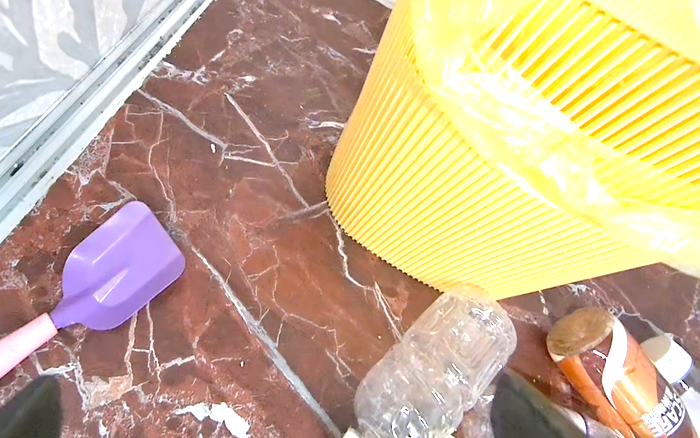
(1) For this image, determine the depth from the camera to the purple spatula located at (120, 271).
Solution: About 12.4 in.
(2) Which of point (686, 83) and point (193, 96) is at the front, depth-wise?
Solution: Point (686, 83).
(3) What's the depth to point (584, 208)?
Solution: About 8.6 in.
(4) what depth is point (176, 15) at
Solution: About 17.2 in.
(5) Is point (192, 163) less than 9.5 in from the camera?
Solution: No.
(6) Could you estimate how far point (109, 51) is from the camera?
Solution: About 17.4 in.
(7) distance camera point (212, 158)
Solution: About 15.5 in.
